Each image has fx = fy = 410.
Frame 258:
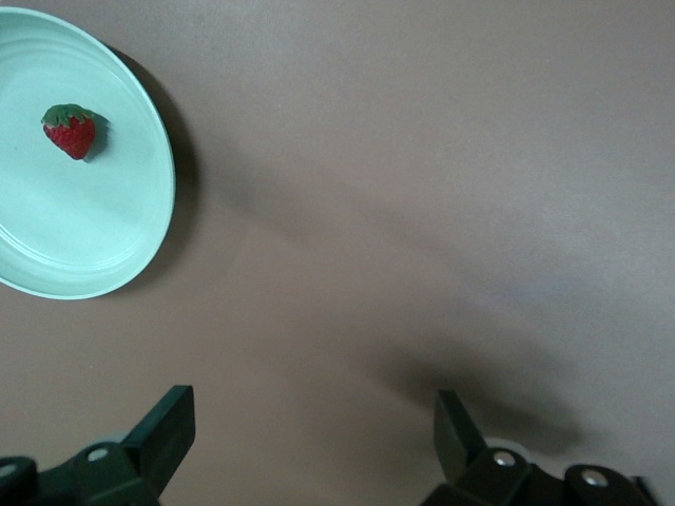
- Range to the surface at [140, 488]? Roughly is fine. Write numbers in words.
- eighty-six millimetres
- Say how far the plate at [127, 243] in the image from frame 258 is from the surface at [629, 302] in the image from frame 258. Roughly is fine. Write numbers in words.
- three hundred eighty-six millimetres
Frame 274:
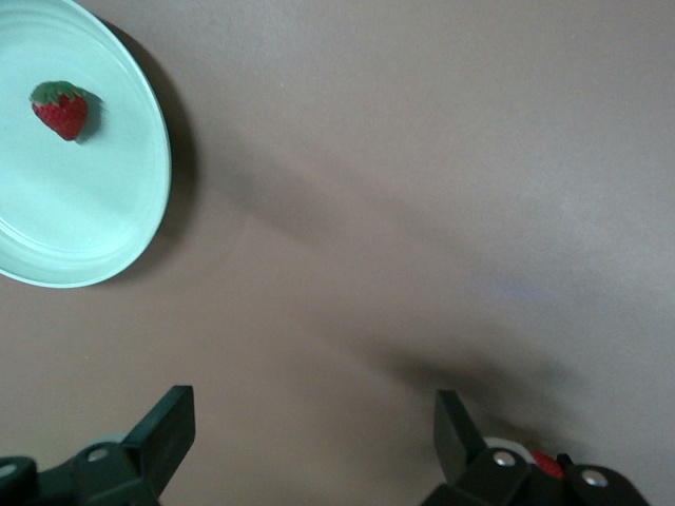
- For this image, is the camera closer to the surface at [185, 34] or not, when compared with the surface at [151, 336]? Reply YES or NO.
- YES
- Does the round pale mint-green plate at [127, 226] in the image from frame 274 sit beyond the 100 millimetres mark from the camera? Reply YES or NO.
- YES
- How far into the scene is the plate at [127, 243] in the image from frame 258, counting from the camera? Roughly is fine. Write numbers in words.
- three hundred fifteen millimetres
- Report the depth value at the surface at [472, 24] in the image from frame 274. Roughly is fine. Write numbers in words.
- two hundred forty-six millimetres
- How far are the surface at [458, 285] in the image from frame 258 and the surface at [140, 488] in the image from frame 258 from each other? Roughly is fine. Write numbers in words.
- two hundred sixty-five millimetres
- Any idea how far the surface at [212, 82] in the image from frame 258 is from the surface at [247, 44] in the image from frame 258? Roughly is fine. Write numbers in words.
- thirty-five millimetres
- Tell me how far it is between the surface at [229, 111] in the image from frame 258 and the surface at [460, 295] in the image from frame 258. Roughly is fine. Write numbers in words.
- two hundred nineteen millimetres
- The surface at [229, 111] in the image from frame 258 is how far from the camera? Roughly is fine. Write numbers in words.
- two hundred eighty-nine millimetres
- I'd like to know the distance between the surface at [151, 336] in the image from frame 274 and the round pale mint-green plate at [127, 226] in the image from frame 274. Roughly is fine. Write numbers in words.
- ninety-seven millimetres
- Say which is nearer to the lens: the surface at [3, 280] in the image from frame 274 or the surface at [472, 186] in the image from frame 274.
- the surface at [472, 186] in the image from frame 274
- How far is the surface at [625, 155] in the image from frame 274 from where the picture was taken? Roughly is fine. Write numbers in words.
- two hundred fifty-nine millimetres
